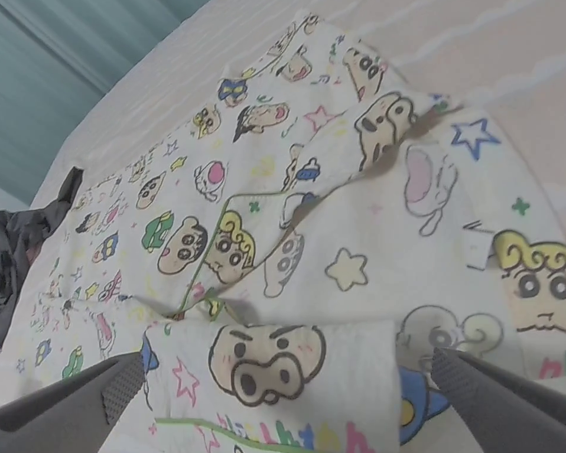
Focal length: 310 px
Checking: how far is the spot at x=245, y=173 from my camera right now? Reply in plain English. Approximately 0.243 m.
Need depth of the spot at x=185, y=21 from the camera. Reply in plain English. About 1.024 m from the camera.
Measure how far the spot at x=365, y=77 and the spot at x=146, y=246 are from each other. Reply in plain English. About 0.250 m.
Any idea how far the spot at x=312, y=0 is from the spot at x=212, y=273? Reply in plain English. They're about 0.400 m apart.
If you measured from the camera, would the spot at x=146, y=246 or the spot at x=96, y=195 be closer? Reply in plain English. Should be the spot at x=146, y=246.
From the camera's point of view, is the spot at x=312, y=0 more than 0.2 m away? yes
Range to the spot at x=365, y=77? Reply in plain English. 0.206 m, roughly.
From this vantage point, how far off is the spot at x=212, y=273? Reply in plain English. Looks like 0.204 m.
